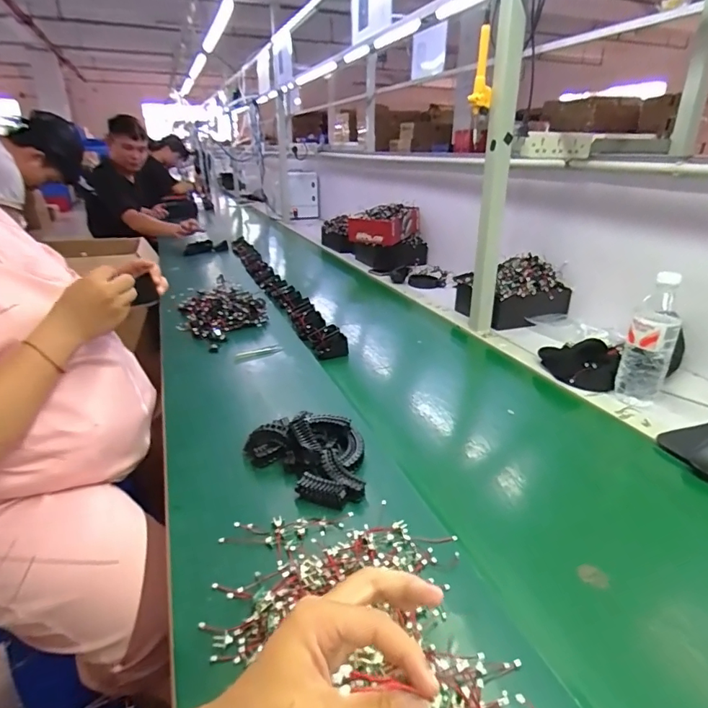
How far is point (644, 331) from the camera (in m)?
0.768
